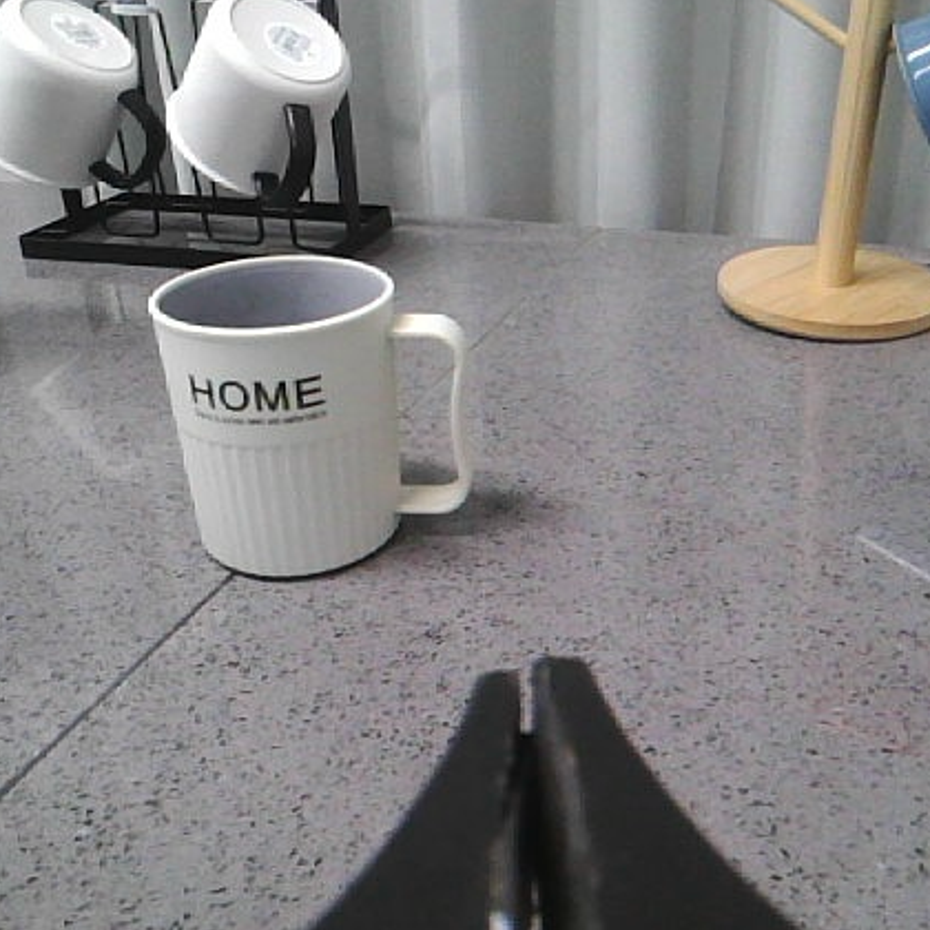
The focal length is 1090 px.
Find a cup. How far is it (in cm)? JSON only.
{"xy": [277, 342], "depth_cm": 34.4}
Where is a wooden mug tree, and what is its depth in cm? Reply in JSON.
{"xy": [833, 291], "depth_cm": 61.7}
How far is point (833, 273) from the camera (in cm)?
61.9
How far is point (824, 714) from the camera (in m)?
0.33
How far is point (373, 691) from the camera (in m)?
0.34
